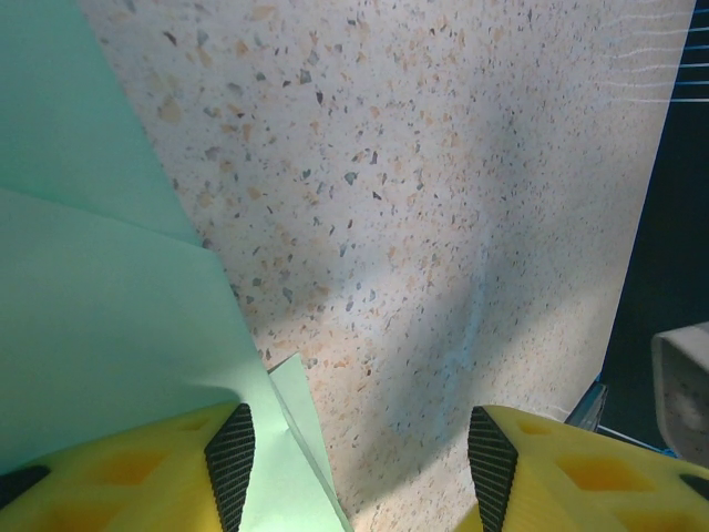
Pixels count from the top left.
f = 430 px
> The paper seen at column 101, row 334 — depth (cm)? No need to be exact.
7 centimetres
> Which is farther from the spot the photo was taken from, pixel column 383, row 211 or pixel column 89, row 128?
Pixel column 383, row 211
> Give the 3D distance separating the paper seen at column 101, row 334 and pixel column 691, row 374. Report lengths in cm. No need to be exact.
14 centimetres
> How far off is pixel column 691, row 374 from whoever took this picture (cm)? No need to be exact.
11 centimetres
